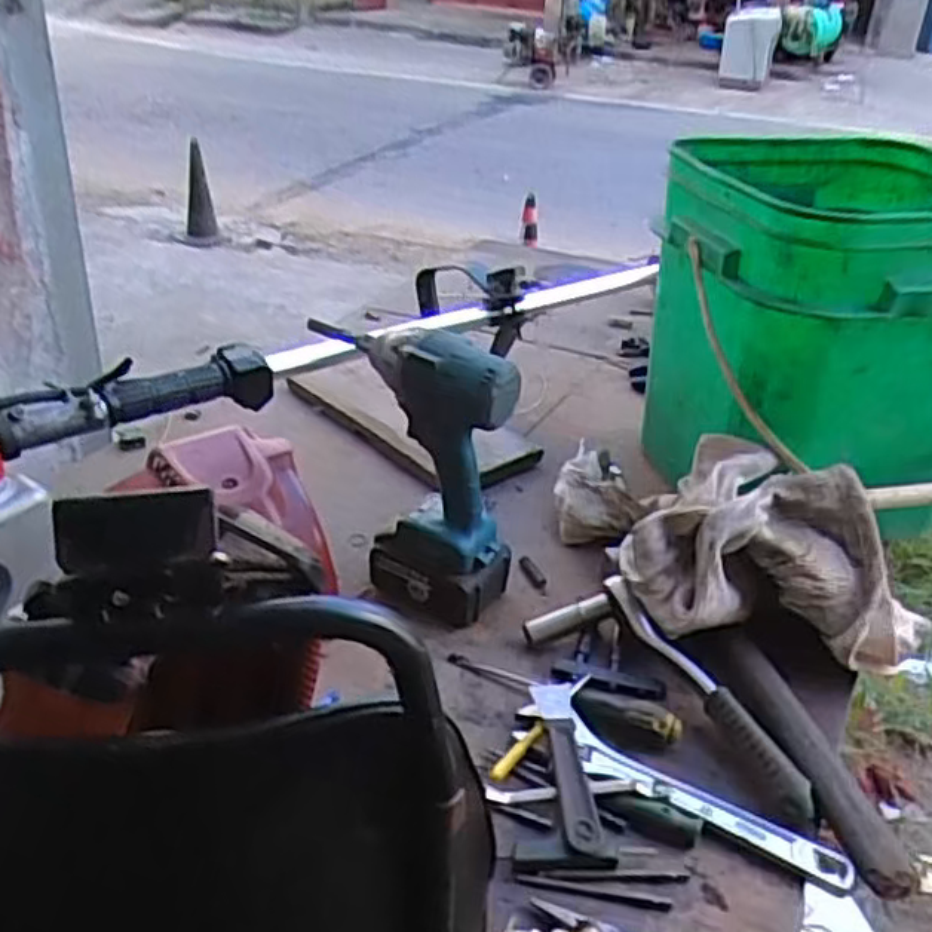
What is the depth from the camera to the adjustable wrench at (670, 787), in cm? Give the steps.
Edge pixels: (530, 690), (852, 891)
Real size across the view ≈ 26.9 cm
Size in pixels = √((852 - 530)² + (891 - 690)²) = 380 px
Focal length ≈ 920 px
Depth = focal length · real size / size in pixels = 920 · 26.9 / 380 = 65.1 cm
